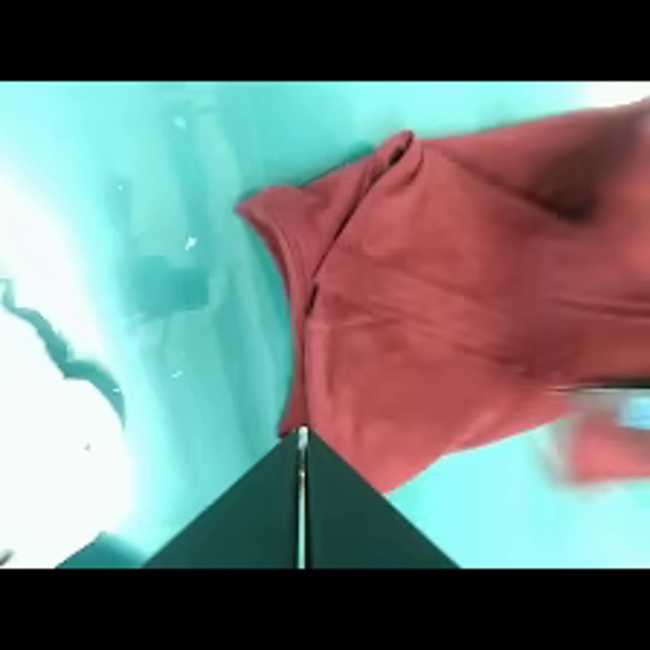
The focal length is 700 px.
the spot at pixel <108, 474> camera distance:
35.2 cm
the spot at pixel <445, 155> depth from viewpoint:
36.5 cm
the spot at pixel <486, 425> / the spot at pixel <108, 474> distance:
20.8 cm
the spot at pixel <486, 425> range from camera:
39.6 cm
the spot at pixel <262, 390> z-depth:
37.1 cm
